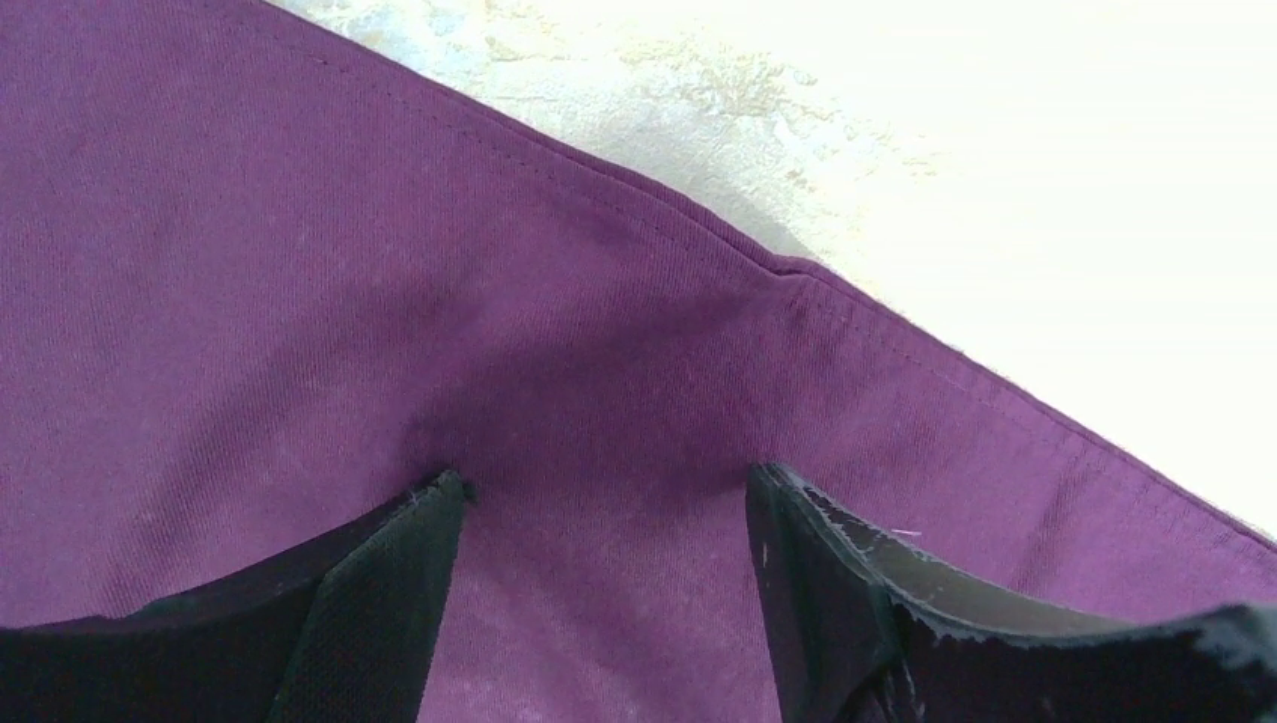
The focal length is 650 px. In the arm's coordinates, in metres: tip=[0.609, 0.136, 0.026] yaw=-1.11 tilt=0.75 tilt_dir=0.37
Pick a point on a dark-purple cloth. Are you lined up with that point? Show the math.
Dark-purple cloth: pixel (344, 289)
Spot straight below the gripper: (613, 473)
Error right in the picture ≈ -0.057 m
Error up in the picture ≈ 0.042 m
Picture right, in the arm's axes = (cos(yaw), sin(yaw)) = (cos(-1.11), sin(-1.11)) = (0.445, -0.896)
Picture up, in the arm's axes = (-sin(yaw), cos(yaw)) = (0.896, 0.445)
Move = error right * picture right + error up * picture up = -0.057 * (0.445, -0.896) + 0.042 * (0.896, 0.445) = (0.012, 0.070) m
Goal = tip + move = (0.609, 0.136) + (0.012, 0.070) = (0.621, 0.206) m
Distance to move = sqrt(0.012^2 + 0.070^2) = 0.071 m
Lined up (within 0.02 m)? 0.071 >= 0.02, so no
